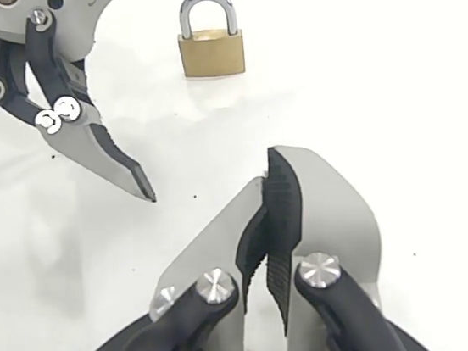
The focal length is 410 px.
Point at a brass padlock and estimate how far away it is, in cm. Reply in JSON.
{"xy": [209, 53], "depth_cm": 28.9}
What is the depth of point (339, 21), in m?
0.335
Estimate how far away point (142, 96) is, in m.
0.295
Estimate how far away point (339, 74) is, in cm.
29.6
